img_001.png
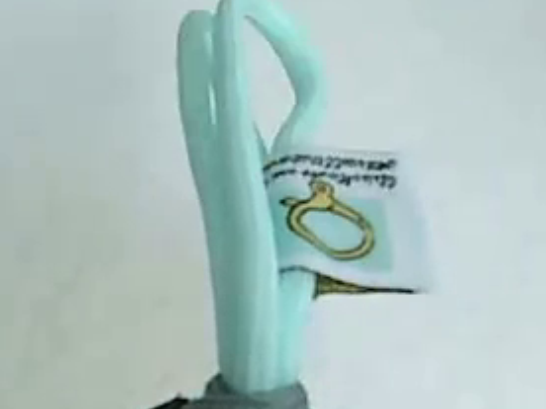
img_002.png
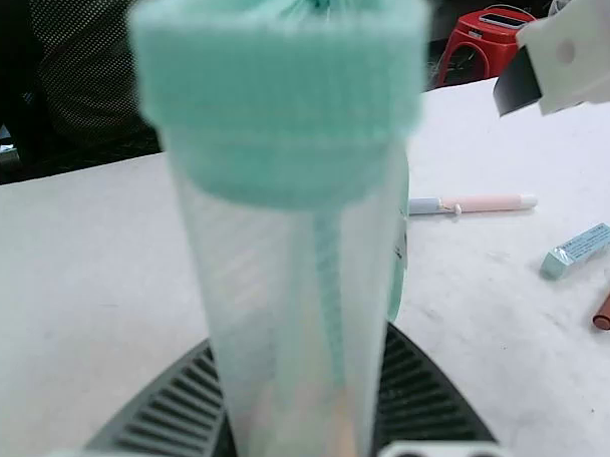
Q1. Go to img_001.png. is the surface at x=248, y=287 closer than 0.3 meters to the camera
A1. Yes.

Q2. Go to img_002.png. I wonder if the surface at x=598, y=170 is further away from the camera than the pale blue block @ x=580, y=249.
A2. Yes.

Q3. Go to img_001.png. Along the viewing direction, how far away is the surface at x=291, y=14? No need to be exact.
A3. 0.46 meters.

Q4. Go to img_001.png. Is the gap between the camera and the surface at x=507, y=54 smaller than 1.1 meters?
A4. Yes.

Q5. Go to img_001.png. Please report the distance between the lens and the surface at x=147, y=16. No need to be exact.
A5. 0.44 meters.

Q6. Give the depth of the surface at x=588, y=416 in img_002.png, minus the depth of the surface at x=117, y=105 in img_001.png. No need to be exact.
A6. -0.20 meters.

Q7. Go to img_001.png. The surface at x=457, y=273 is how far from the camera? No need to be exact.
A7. 0.40 meters.

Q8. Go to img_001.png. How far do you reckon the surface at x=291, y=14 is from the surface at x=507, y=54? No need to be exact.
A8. 0.11 meters.

